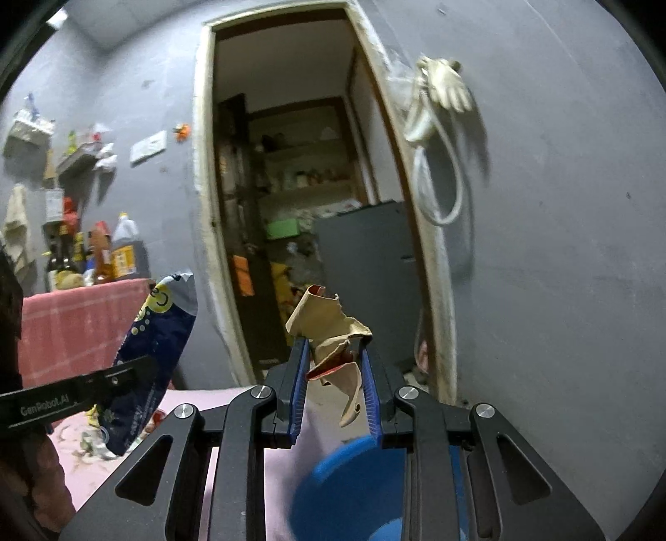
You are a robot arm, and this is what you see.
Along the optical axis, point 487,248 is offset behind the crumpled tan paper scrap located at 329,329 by 546 millimetres.
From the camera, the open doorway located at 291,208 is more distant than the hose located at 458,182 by 1363 millimetres.
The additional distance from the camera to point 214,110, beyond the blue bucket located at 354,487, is 502 millimetres.
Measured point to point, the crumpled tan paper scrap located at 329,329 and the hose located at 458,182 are 731 millimetres apart.
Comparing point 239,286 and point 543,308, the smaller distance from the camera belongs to point 543,308.
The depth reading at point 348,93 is 1798 millimetres.
